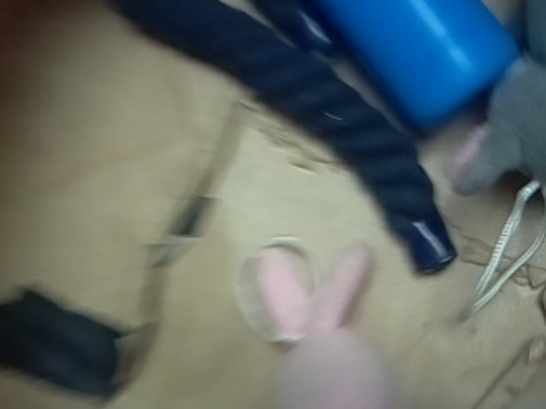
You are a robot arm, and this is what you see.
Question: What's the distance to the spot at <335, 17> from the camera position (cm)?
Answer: approx. 16.0 centimeters

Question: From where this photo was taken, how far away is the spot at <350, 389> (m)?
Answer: approx. 0.130 meters

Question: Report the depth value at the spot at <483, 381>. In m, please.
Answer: approx. 0.152 meters

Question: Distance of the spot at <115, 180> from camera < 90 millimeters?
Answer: no

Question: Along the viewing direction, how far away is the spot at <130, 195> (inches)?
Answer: approx. 7.1 inches

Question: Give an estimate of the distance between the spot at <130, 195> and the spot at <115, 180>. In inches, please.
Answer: approx. 0.3 inches

